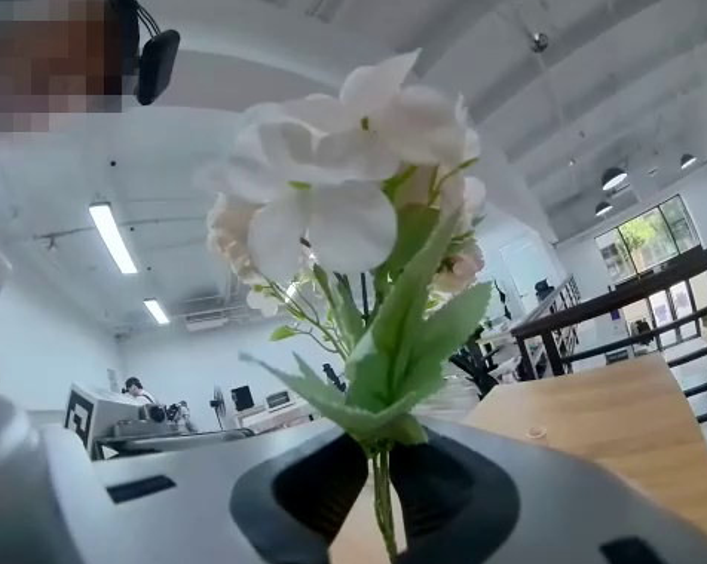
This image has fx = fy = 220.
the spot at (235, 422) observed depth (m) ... 4.07
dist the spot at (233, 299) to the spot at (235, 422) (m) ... 2.80
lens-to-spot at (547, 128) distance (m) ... 2.77
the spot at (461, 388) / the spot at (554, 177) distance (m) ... 5.29
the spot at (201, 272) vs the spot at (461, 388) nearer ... spot at (461, 388)
